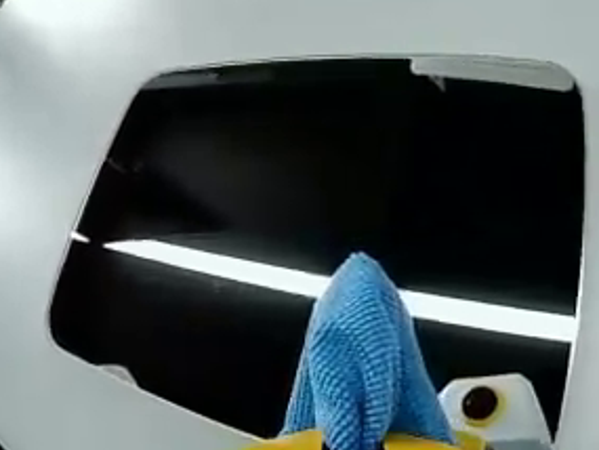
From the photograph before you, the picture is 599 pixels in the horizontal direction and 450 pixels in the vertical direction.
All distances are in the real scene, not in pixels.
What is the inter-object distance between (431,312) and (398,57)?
11.1cm

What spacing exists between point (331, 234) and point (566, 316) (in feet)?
0.280

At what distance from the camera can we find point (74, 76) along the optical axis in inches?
11.69

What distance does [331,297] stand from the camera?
116 millimetres

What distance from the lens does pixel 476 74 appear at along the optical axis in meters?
0.162

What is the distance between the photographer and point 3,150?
30.6 centimetres

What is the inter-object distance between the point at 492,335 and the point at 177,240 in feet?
0.425

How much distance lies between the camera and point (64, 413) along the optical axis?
0.180 meters

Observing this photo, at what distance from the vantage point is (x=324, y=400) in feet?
0.314

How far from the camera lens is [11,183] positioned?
277 mm

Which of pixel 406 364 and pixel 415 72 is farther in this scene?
pixel 415 72

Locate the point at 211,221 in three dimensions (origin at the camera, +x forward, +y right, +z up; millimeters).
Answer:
(181, -37, 1)

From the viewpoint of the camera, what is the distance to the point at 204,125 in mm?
206

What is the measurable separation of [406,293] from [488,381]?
0.039 meters

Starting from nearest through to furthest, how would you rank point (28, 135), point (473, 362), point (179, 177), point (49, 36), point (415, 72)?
point (473, 362) < point (415, 72) < point (179, 177) < point (28, 135) < point (49, 36)

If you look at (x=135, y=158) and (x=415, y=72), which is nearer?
(x=415, y=72)

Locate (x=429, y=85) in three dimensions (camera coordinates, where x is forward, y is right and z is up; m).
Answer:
(0.168, 0.052, 0.057)

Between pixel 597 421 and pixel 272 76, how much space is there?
0.194 m

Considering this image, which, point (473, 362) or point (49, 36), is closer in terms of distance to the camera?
point (473, 362)

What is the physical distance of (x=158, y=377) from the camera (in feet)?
0.535

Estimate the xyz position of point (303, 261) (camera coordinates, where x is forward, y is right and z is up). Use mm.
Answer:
(157, 2, -13)

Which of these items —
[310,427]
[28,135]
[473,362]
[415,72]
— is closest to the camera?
[310,427]

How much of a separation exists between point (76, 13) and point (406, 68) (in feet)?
1.148
